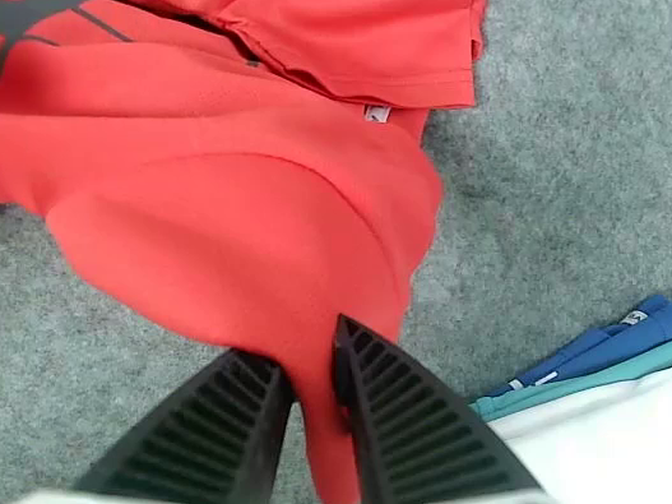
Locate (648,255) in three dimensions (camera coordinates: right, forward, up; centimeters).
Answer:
(17.3, 31.9, -0.2)

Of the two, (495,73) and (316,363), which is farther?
(495,73)

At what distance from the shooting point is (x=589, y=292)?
1.034 ft

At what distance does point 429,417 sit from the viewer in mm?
98

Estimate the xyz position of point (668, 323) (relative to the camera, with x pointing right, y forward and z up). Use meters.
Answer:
(0.173, 0.300, -0.037)

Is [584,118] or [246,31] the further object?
[584,118]

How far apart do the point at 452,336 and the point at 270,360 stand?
0.198 m

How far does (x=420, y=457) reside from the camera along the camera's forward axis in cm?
9.0

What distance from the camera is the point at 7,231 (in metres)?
0.260

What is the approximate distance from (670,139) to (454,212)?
0.129m

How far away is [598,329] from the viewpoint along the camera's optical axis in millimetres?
311

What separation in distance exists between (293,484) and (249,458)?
0.222 m

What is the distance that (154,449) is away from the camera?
0.292 ft

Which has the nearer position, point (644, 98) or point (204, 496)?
point (204, 496)

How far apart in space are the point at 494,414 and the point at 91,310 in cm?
19.7

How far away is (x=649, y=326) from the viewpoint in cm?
30.0

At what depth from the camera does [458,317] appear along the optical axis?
303mm
